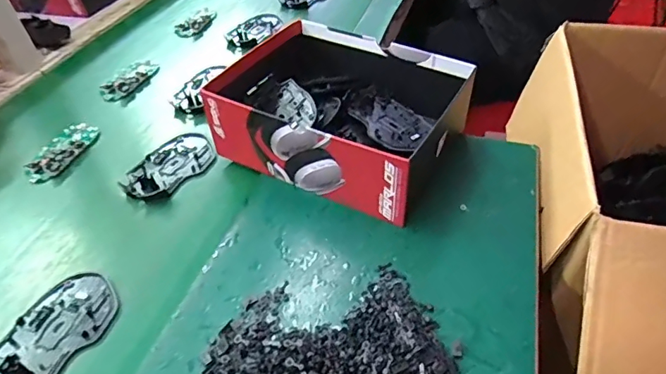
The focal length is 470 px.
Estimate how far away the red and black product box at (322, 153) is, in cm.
54.3
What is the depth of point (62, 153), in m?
0.554
